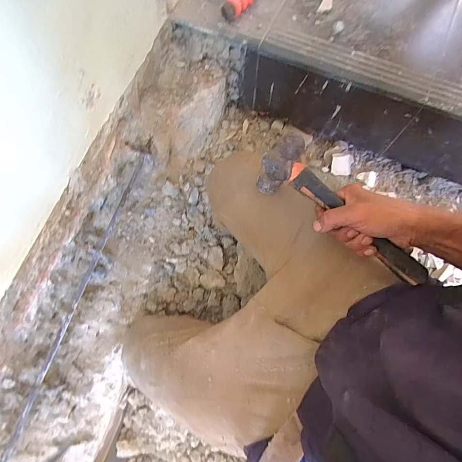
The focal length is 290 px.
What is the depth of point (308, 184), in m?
0.367
